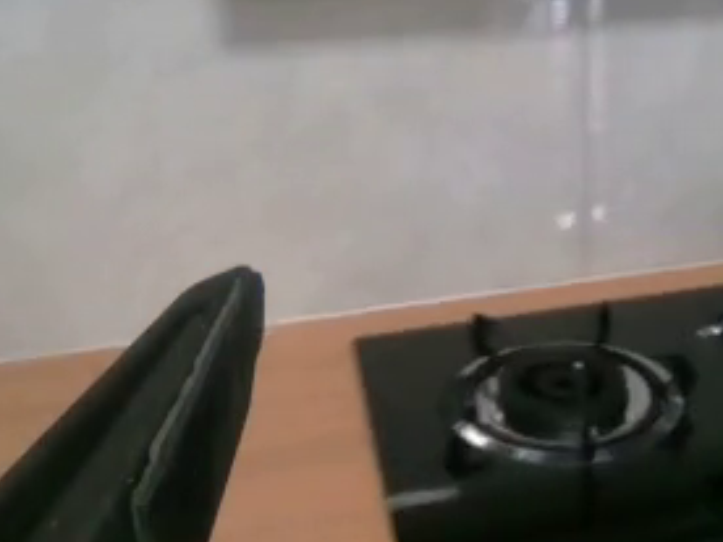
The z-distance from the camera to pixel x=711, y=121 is 0.925 m.
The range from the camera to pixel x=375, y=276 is 0.979 m.
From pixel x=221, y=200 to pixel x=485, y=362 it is 0.326 m.
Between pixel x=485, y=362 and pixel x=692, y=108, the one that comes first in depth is pixel x=485, y=362.
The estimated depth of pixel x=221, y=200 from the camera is 0.921 m.
